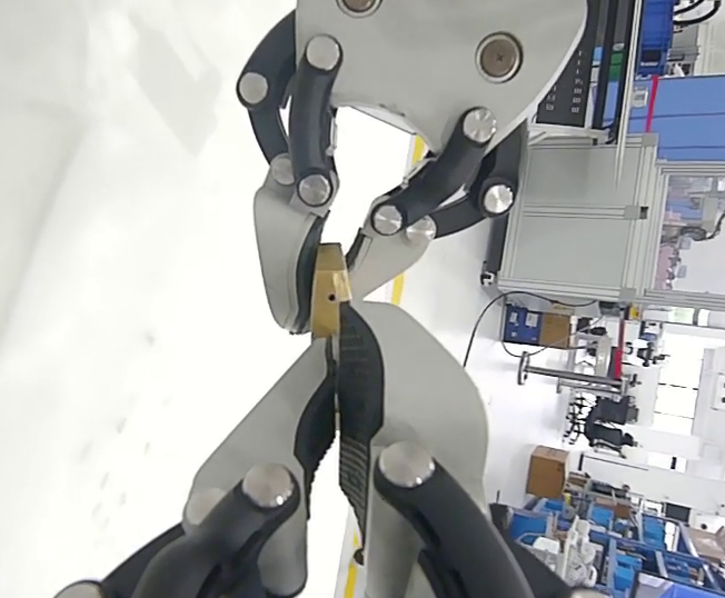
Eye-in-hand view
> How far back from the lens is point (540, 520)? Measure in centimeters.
459.9 centimeters from the camera.
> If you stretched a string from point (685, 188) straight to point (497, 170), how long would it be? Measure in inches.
About 150.9 inches, straight-line.
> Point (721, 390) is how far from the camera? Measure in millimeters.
Somewhere near 6092 millimeters.
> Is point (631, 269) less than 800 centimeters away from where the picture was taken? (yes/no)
Yes.
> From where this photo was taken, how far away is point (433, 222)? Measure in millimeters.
It's 161 millimeters away.
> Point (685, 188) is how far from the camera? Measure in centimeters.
340.1 centimeters.
